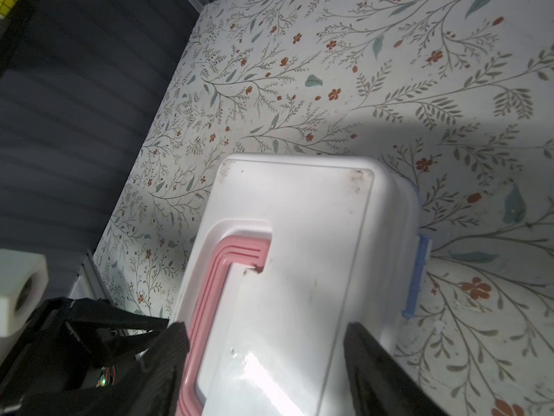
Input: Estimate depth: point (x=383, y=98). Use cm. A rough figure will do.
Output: In this image, the depth of point (x=383, y=98) is roughly 27 cm.
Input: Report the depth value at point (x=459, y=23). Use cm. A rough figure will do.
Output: The depth of point (x=459, y=23) is 24 cm.
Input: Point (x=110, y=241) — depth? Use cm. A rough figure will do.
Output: Measured from the camera, point (x=110, y=241) is 56 cm away.
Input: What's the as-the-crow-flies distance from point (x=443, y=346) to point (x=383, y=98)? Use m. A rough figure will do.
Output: The 3D distance between point (x=443, y=346) and point (x=383, y=98) comes to 0.23 m.
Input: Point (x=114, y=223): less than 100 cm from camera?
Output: yes
